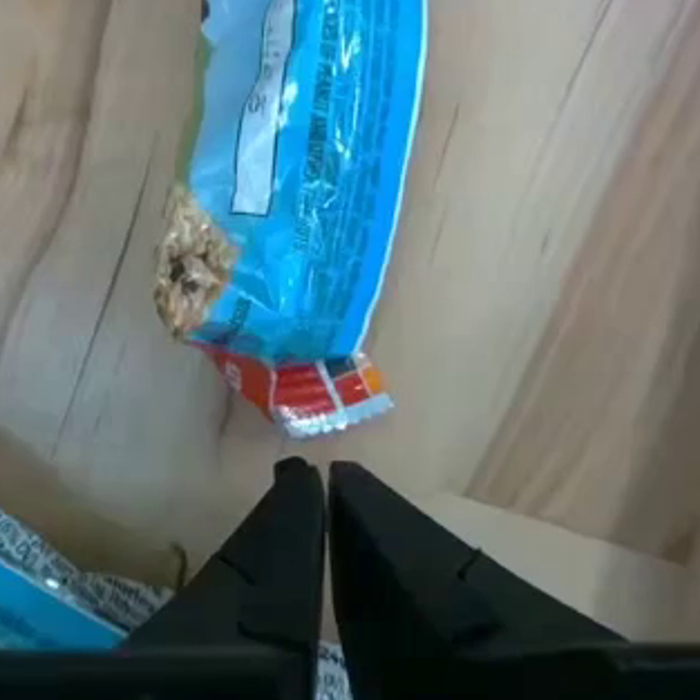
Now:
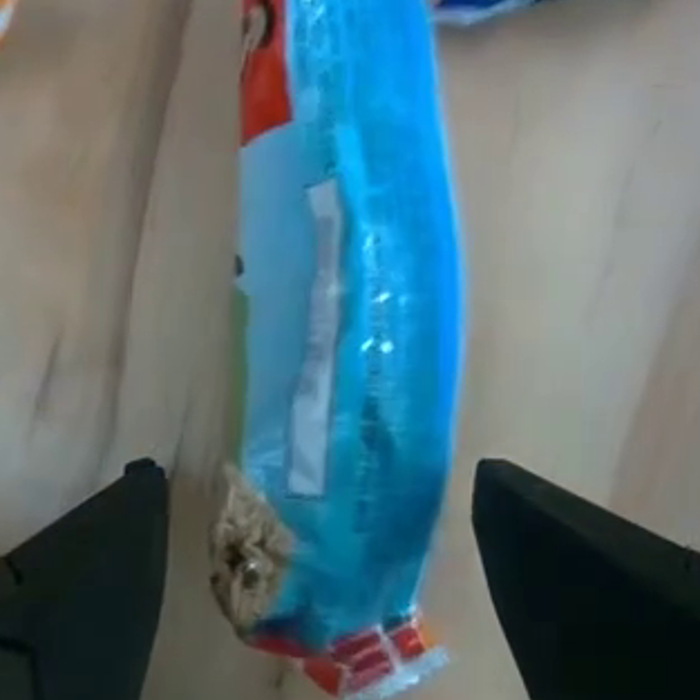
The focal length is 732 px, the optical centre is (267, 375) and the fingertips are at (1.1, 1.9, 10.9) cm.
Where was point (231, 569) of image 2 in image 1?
[172, 281]
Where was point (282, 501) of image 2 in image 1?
[227, 218]
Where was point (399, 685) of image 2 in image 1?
[338, 423]
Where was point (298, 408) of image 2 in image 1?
[248, 125]
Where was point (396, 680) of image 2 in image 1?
[336, 419]
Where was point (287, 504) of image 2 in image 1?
[231, 221]
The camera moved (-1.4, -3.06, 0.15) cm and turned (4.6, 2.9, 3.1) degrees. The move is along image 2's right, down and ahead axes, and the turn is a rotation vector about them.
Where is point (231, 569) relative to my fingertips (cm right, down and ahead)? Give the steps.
In image 1: (172, 281)
Lens distortion: small
Without the rotation = (172, 281) rotated by (-4.6, -2.9, -3.1) degrees = (131, 346)
Shift in y = 346 − 569 = -223 px
Pixels from centre = 346 − 375 = -29 px
Depth = (focal length × move down − pixels from centre × move ahead) / shift = (732 × (-3.06) − (-29) × 0.15) / (-223) = (-2239.92 − (-4.35)) / (-223) = -2235.57 / (-223) = 10.0 cm
Right of the camera = (x − centre x) × depth / focal length = (231 − 267) × 10.0 / 732 = -0.5 cm
Down from the camera = (y − centre y) × depth / focal length = (569 − 375) × 10.0 / 732 = 2.7 cm
Offset = (right, down, depth) − fingertips = (-0.5, 2.7, 10.0) − (1.1, 1.9, 10.9) = (-1.6, 0.8, -0.9) cm
Is that point where the fingertips would close? yes
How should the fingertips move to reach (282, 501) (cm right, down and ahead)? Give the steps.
In image 1: (227, 218)
Lens distortion: small
Without the rotation = (227, 218) rotated by (-4.6, -2.9, -3.1) degrees = (184, 281)
Shift in y = 281 − 501 = -220 px
Pixels from centre = 281 − 375 = -94 px
Depth = (focal length × move down − pixels from centre × move ahead) / shift = (732 × (-3.06) − (-94) × 0.15) / (-220) = (-2239.92 − (-14.1)) / (-220) = -2225.82 / (-220) = 10.1 cm
Right of the camera = (x − centre x) × depth / focal length = (282 − 267) × 10.1 / 732 = 0.2 cm
Down from the camera = (y − centre y) × depth / focal length = (501 − 375) × 10.1 / 732 = 1.7 cm
Offset = (right, down, depth) − fingertips = (0.2, 1.7, 10.1) − (1.1, 1.9, 10.9) = (-0.9, -0.2, -0.8) cm
Is that point where the fingertips would close? yes
